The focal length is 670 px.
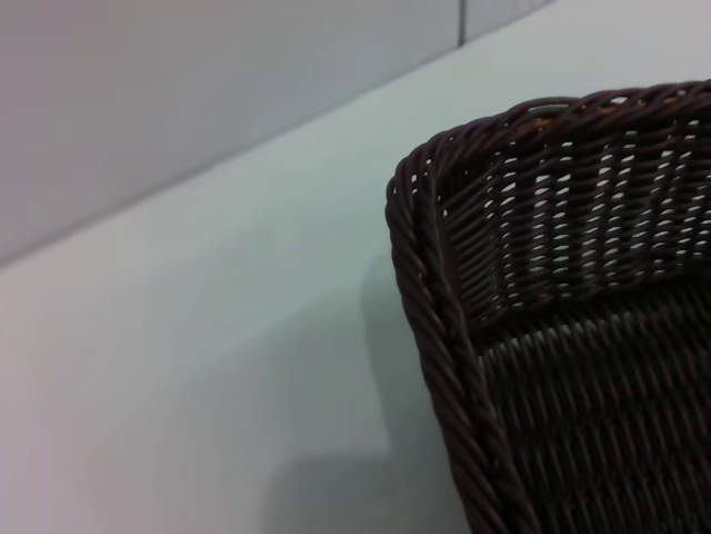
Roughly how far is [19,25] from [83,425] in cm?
22.5

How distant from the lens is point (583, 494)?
1.118 ft

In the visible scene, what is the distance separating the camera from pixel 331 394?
39.6 cm

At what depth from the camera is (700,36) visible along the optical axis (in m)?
0.503

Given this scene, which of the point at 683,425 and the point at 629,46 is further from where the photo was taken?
the point at 629,46

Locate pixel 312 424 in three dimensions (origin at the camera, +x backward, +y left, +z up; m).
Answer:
(-0.387, 0.020, -0.088)

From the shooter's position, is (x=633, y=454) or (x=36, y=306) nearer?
(x=633, y=454)

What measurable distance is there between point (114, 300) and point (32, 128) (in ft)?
0.412

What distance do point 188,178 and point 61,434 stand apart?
0.644 ft

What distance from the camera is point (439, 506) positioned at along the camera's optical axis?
351mm

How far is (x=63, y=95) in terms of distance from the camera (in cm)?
38.0

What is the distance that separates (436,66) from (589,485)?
1.105 feet

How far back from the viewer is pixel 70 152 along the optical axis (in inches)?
16.21

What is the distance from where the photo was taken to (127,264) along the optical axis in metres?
0.473

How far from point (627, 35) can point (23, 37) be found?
1.404 feet

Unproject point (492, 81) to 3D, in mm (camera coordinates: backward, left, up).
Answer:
(-522, -111, 144)

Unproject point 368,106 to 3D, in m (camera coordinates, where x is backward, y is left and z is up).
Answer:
(-0.523, -0.016, 0.126)

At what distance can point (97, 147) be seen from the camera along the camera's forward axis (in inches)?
16.54

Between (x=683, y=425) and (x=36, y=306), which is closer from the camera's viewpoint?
(x=683, y=425)

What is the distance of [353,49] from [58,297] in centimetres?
26.7

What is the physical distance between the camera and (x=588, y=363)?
1.238 ft
